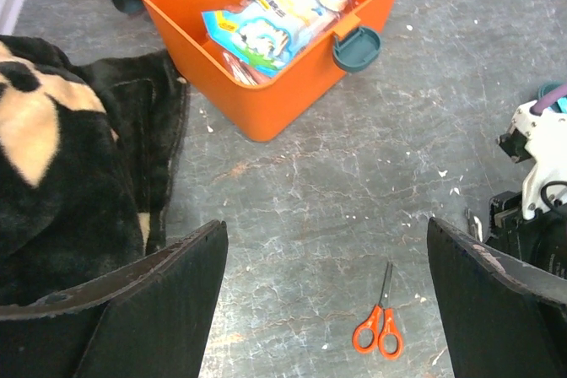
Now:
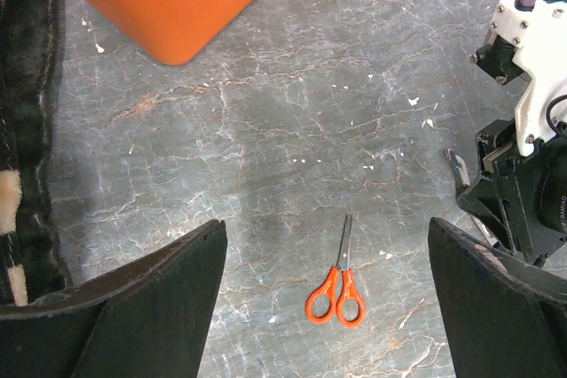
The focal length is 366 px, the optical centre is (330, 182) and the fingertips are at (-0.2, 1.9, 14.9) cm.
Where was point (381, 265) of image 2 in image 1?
[416, 307]
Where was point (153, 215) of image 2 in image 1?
[237, 253]
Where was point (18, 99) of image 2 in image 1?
[154, 163]
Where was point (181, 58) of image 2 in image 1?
[266, 137]
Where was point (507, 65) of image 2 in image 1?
[520, 149]
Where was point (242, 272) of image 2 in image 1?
[303, 303]
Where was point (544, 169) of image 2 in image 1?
[541, 232]
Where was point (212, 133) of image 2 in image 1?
[285, 193]
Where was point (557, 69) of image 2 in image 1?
[556, 158]
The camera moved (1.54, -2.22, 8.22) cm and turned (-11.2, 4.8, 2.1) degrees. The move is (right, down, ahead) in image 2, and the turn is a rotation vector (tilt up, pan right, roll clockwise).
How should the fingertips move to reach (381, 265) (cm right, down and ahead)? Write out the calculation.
Match in image 1: (416, 307)
Lens distortion: small
Without the rotation = (416, 307) rotated by (11.2, -4.8, -2.1) degrees = (384, 227)
Shift in y = 227 - 265 = -38 px
Pixels from centre = 227 - 182 = 45 px
Depth = (focal length · move down - pixels from centre · move ahead) / shift = (366 · (-2.22) - 45 · 8.22) / (-38) = (-812.52 - 369.9) / (-38) = -1182.42 / (-38) = 31.1 cm
Right of the camera = (x - centre x) · depth / focal length = (381 - 330) · 31.1 / 366 = 4.3 cm
Down from the camera = (y - centre y) · depth / focal length = (265 - 182) · 31.1 / 366 = 7.1 cm
From the fingertips = (right, down, depth) - fingertips = (4.3, 7.1, 31.1) - (-0.2, 1.9, 14.9) = (4.5, 5.2, 16.2) cm
Between the fingers? no
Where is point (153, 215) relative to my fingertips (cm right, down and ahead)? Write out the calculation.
Match in image 1: (237, 253)
Lens distortion: small
Without the rotation = (237, 253) rotated by (11.2, -4.8, -2.1) degrees = (207, 185)
Shift in x = 207 - 153 = 54 px
Pixels from centre = 207 - 330 = -123 px
Depth = (focal length · move right - pixels from centre · move ahead) / shift = (366 · 1.54 - (-123) · 8.22) / 54 = (563.64 - (-1011.06)) / 54 = 1574.7 / 54 = 29.2 cm
Right of the camera = (x - centre x) · depth / focal length = (153 - 330) · 29.2 / 366 = -14.1 cm
Down from the camera = (y - centre y) · depth / focal length = (215 - 182) · 29.2 / 366 = 2.6 cm
From the fingertips = (right, down, depth) - fingertips = (-14.1, 2.6, 29.2) - (-0.2, 1.9, 14.9) = (-13.9, 0.7, 14.3) cm
Between the fingers? no
